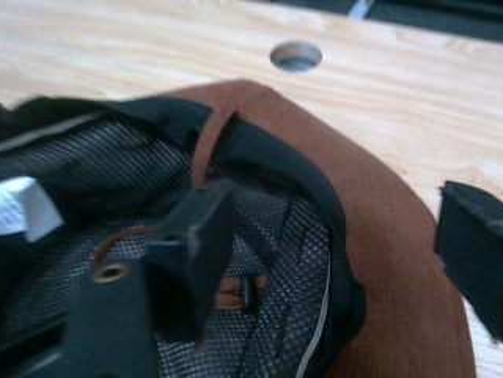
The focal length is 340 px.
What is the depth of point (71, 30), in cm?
35.4
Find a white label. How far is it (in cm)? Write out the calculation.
Position in the image: (7, 207)
Edge pixels: (15, 177), (15, 232)
Span in pixels = 232 − 177 = 55 px
Physical span ≈ 2.6 cm
Distance from the camera = focal length × physical span / span in pixels = 340 × 2.6 / 55 = 16.1 cm
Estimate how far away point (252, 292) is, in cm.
17.8
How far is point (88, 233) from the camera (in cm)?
19.7
